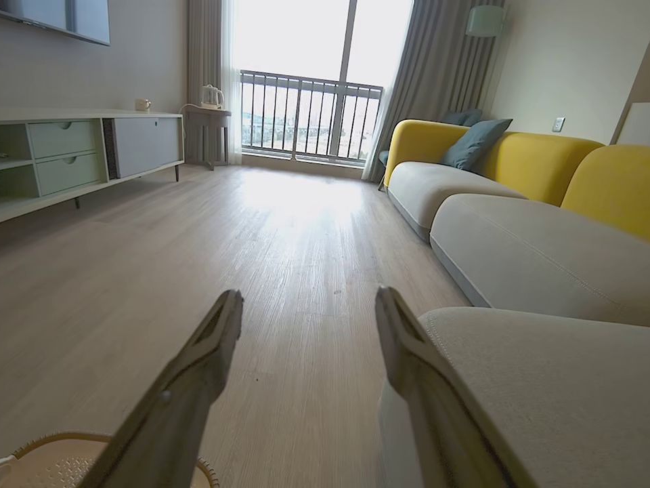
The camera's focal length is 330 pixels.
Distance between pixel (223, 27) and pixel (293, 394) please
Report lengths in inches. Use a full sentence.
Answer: The straight-line distance between pixel (223, 27) and pixel (293, 394) is 140.3 inches.
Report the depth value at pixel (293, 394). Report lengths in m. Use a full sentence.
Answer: Seen from the camera, pixel (293, 394) lies at a depth of 0.782 metres.
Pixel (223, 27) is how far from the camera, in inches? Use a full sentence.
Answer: Pixel (223, 27) is at a depth of 125.4 inches.
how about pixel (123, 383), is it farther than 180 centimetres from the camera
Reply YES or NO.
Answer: NO
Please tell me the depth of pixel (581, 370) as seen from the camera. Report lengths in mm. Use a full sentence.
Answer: From the viewpoint of this photo, pixel (581, 370) is 403 millimetres away.
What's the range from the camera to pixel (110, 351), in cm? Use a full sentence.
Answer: In this image, the depth of pixel (110, 351) is roughly 82.6 centimetres.
